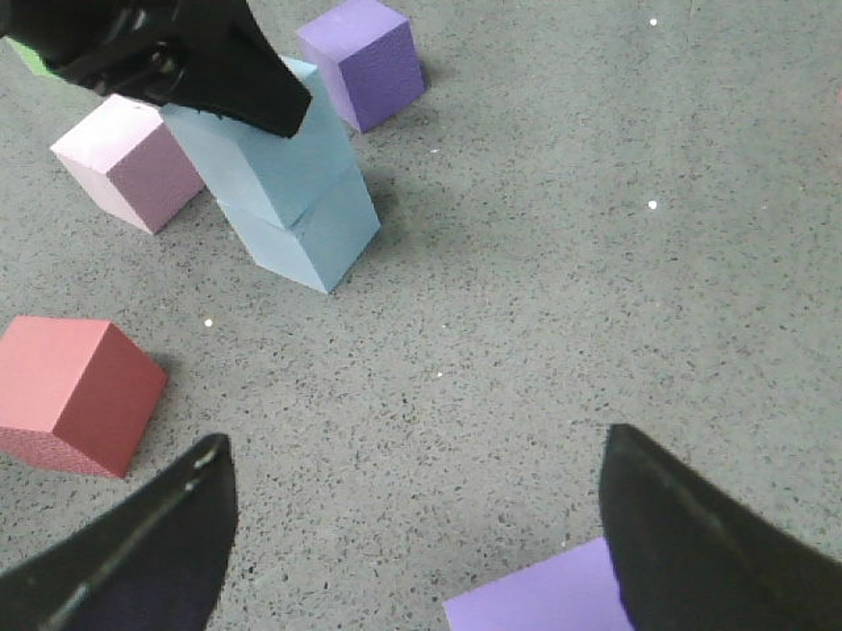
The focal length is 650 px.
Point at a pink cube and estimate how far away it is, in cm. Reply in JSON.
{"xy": [80, 388], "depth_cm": 31.4}
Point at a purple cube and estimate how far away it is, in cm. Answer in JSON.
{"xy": [361, 46], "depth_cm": 43.0}
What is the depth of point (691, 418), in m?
0.307
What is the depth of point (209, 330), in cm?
39.3
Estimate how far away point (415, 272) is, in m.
0.389
